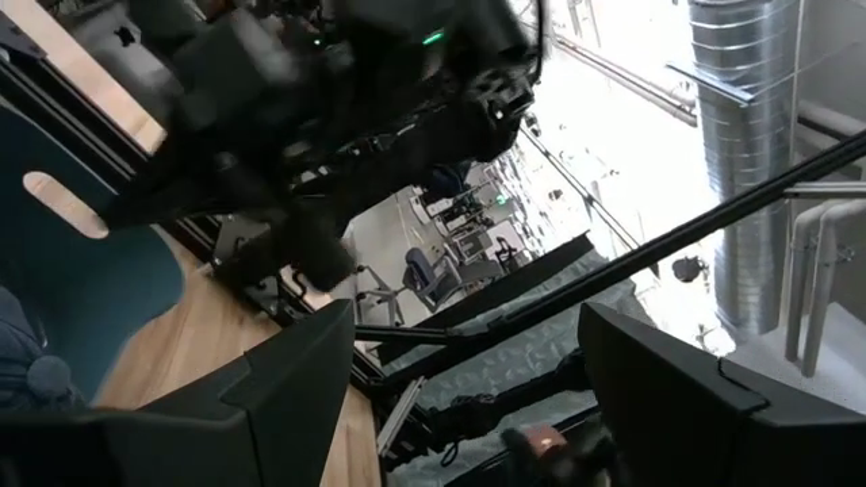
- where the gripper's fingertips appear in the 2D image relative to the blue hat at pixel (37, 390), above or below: above
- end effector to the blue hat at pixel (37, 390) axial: 7.3 centimetres
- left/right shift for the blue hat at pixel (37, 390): 20.0 centimetres left
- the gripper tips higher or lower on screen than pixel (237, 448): higher
